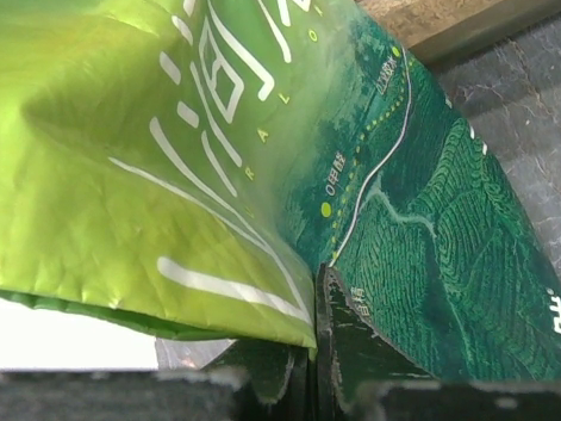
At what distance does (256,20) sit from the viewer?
135mm

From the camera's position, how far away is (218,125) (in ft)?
0.368

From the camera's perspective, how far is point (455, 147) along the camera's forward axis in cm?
21.1

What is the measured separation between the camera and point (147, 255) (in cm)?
7.4

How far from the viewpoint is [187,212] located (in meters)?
0.084

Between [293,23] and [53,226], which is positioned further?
[293,23]

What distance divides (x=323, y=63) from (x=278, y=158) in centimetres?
4.3

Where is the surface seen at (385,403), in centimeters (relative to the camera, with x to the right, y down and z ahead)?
(0.7, 1.2, 3.2)

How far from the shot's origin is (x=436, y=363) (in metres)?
0.159

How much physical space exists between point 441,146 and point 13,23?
0.163m

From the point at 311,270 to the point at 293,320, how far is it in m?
0.044

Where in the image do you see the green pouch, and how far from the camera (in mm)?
[49,106], 74 mm

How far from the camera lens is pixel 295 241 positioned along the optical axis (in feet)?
0.447

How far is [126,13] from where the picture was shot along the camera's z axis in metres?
0.095

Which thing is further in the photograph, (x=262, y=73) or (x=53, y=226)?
(x=262, y=73)

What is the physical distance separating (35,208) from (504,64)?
26.5 cm

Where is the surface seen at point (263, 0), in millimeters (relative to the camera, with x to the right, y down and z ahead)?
(-4, -57, 140)

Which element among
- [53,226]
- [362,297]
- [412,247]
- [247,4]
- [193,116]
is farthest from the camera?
[412,247]
